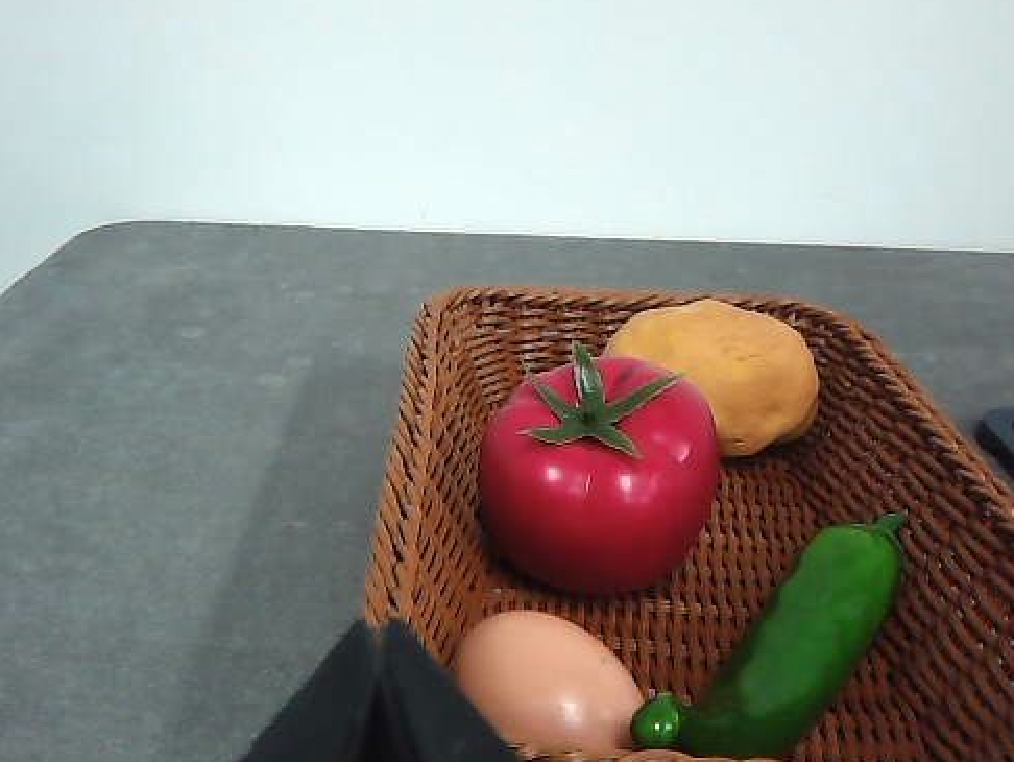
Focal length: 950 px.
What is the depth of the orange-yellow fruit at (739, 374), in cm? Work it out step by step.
Real size ≈ 7.8 cm
Endpoints: (662, 306), (803, 430)
Size in the image = √((803 - 662)² + (430 - 306)²) = 188 px
Depth = focal length × real size / size in the image = 950 × 7.8 / 188 = 39.4 cm
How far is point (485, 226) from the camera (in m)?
0.730
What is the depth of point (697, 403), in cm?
31.7
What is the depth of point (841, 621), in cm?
27.8
